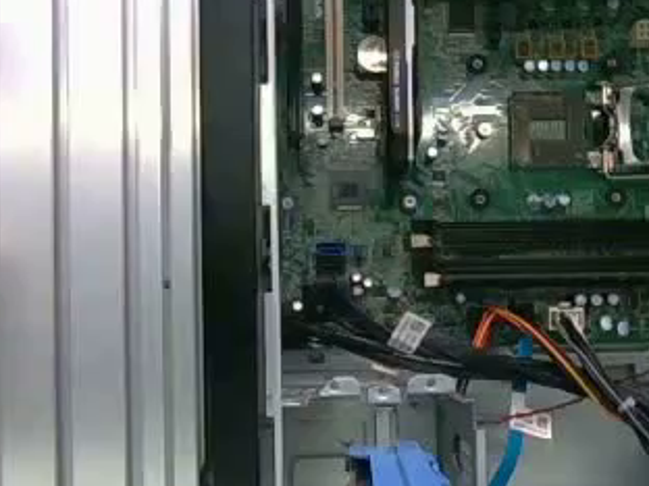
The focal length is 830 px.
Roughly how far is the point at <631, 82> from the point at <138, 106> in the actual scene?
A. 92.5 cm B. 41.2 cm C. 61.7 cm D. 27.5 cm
D
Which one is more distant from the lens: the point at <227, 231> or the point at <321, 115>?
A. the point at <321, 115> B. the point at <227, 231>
A
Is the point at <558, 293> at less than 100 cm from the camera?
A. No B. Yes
B
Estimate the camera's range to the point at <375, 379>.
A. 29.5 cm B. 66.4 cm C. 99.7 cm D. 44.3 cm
D
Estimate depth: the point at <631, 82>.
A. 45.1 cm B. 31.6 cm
A
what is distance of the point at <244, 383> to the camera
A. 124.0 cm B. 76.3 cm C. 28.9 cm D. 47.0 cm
C
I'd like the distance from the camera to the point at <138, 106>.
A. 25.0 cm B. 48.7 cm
B
